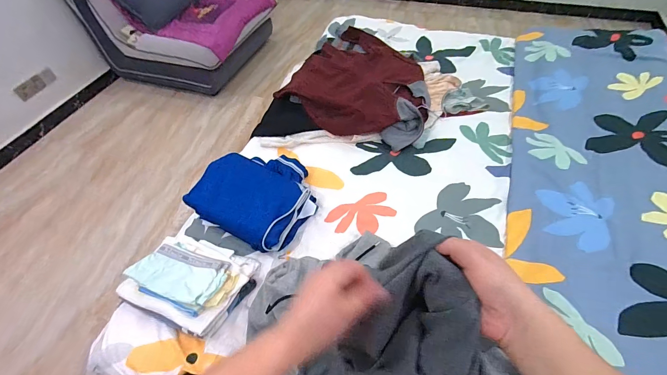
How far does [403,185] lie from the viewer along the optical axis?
3.399ft

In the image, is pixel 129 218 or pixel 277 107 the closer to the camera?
pixel 277 107

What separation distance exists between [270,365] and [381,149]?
36.74 inches

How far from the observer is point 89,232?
1733 millimetres

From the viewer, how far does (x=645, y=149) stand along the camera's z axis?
3.416ft

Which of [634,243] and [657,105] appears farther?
[657,105]

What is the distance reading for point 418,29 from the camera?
1.62 m

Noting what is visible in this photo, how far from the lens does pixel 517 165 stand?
3.459ft

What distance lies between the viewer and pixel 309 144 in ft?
3.82

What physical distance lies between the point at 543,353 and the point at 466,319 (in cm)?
6.0

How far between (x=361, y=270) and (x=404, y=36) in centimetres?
158.5

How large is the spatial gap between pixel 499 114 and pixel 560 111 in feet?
0.70

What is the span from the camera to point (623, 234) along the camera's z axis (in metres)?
0.87

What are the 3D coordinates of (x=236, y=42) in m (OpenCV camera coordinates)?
(-0.731, -1.093, 2.374)

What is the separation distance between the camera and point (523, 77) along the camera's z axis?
4.504ft

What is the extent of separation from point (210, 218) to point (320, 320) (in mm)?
729

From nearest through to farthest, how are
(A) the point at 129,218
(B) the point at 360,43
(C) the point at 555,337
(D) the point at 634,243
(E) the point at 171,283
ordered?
(C) the point at 555,337
(E) the point at 171,283
(D) the point at 634,243
(B) the point at 360,43
(A) the point at 129,218

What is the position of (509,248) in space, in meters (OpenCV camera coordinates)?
(0.481, 0.166, 0.863)

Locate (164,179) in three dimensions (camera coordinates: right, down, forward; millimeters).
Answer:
(-1019, -50, 1903)

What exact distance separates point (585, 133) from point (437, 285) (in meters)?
1.16

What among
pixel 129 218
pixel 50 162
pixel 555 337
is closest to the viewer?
pixel 555 337

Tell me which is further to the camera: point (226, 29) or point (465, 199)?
point (226, 29)

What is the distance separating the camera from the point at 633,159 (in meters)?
1.02
